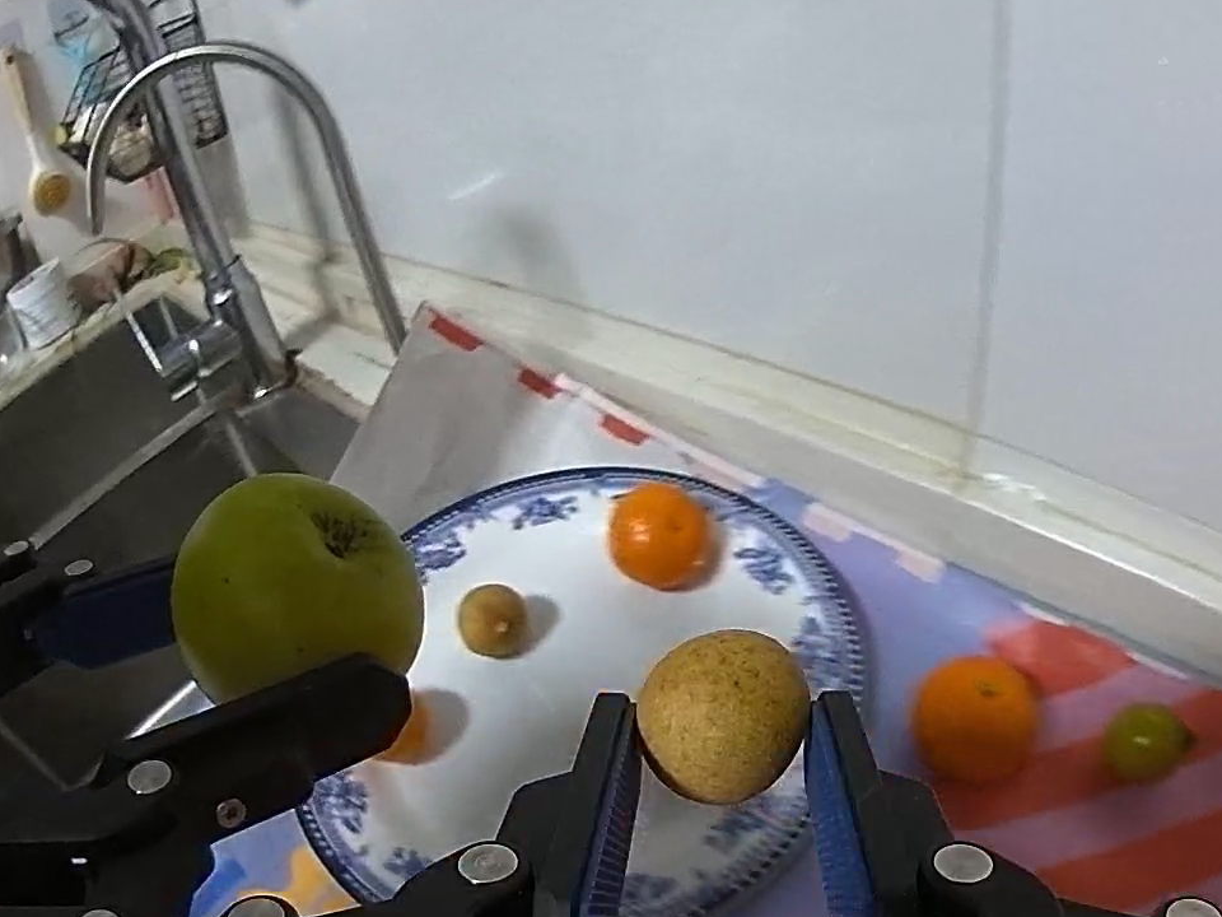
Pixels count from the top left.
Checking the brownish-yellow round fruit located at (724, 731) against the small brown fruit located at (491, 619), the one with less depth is the brownish-yellow round fruit.
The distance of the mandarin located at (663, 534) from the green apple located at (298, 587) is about 184 millimetres.
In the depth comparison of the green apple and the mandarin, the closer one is the green apple.
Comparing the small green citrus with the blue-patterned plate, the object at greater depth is the blue-patterned plate.
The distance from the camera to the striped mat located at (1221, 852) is 205 millimetres.
